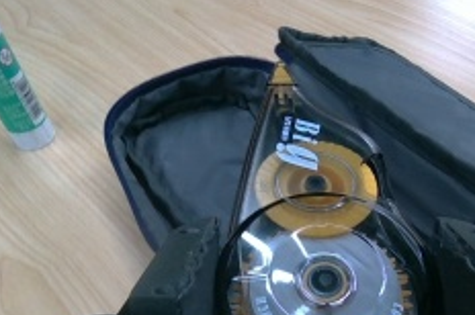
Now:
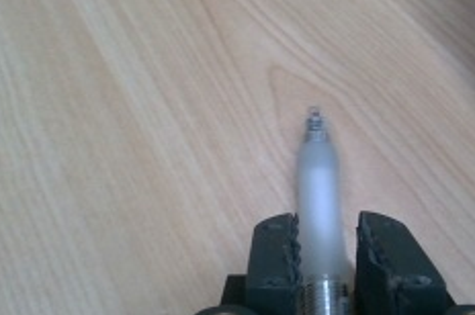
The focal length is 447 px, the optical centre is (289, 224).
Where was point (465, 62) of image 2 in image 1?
[124, 232]
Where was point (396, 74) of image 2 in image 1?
[80, 248]
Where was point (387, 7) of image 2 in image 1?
[83, 202]
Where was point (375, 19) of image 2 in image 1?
[74, 212]
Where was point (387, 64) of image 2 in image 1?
[76, 242]
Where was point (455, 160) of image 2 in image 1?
[105, 297]
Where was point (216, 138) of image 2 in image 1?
out of view
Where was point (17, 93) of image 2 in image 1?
out of view
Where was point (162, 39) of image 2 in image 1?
out of view
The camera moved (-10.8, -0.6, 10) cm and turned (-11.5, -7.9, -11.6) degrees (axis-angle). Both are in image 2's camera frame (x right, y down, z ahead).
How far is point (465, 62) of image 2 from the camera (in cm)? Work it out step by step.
In image 1: (124, 232)
Lens distortion: small
Without the rotation = (124, 232) rotated by (11.5, 7.9, 11.6) degrees = (199, 116)
Disparity in x = 199 - 465 = -266 px
Pixels from centre = 199 - 289 = -90 px
Depth = (focal length · move right - pixels from centre · move ahead) / disparity = (447 · (-10.8) - (-90) · 10) / (-266) = (-4827.6 - (-900)) / (-266) = -3927.6 / (-266) = 14.8 cm
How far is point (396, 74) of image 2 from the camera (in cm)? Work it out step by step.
In image 1: (80, 248)
Lens distortion: small
Without the rotation = (80, 248) rotated by (11.5, 7.9, 11.6) degrees = (156, 124)
Disparity in x = 156 - 396 = -240 px
Pixels from centre = 156 - 289 = -133 px
Depth = (focal length · move right - pixels from centre · move ahead) / disparity = (447 · (-10.8) - (-133) · 10) / (-240) = (-4827.6 - (-1330)) / (-240) = -3497.6 / (-240) = 14.6 cm
